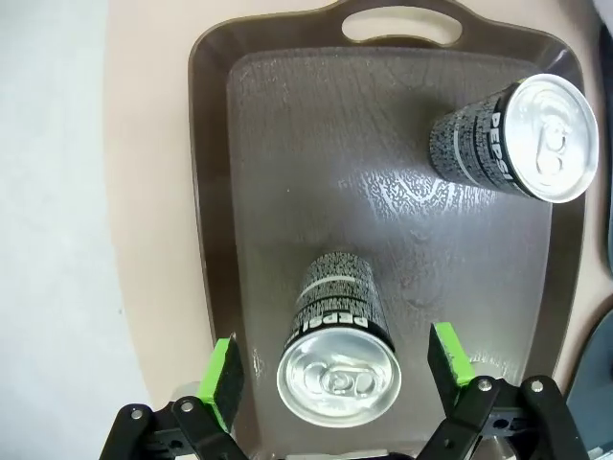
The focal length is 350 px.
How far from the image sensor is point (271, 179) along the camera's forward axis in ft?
0.776

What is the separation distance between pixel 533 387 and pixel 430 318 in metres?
0.178

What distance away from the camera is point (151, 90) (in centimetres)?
23.0

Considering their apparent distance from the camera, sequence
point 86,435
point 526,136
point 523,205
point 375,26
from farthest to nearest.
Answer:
point 86,435
point 523,205
point 375,26
point 526,136

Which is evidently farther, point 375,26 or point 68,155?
point 68,155

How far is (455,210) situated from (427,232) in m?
0.026

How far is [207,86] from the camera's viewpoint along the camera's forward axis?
0.211 m

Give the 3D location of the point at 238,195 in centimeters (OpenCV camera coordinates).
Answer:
(-4.8, -2.7, 24.0)

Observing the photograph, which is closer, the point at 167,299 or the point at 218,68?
the point at 218,68

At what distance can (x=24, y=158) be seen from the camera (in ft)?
0.816

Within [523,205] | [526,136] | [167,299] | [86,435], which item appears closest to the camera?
[526,136]

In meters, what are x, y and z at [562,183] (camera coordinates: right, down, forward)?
(0.104, -0.021, 0.113)

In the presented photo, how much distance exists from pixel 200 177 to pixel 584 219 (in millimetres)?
284

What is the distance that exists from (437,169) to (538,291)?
0.144 m

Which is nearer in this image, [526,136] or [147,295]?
[526,136]

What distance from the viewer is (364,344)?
5.20 inches

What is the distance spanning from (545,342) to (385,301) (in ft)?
0.528

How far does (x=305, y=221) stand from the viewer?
0.242 m

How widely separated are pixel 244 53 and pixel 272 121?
54 mm

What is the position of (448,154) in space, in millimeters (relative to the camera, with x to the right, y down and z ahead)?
(81, -46, 183)

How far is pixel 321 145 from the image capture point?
22.9 centimetres

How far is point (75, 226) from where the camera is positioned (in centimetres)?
26.0

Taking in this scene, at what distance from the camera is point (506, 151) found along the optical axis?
0.374 ft
